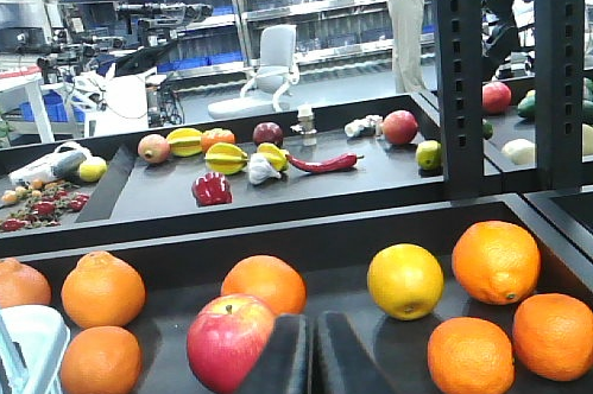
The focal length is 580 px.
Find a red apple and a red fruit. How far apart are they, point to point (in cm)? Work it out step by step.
Red apple: at (231, 330), depth ≈ 54.6 cm
Red fruit: at (497, 95), depth ≈ 146.7 cm
Offset across the image ≈ 67.8 cm
Depth offset = 146.7 - 54.6 = 92.1 cm
Straight-line distance = sqrt(offset across the image^2 + depth offset^2) = sqrt(67.8^2 + 92.1^2) = 114.4 cm
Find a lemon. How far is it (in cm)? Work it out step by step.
Pixel: (405, 275)
Opposite edges: (367, 281), (443, 281)
Size in the image = 443 - 367 = 76 px
Physical size ≈ 8.4 cm
Depth = focal length * physical size / size in the image = 580 * 8.4 / 76 = 64.1 cm
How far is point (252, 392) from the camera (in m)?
0.085
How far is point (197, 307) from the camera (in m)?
0.767
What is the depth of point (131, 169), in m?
1.489
